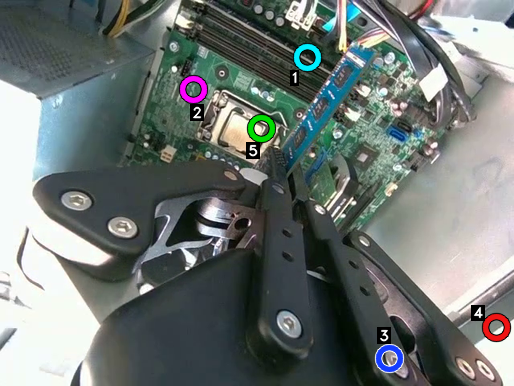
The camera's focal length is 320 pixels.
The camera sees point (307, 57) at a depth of 246mm.
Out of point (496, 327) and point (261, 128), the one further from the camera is point (261, 128).
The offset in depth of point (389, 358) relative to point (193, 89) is -207mm.
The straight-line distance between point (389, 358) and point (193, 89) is 255mm.
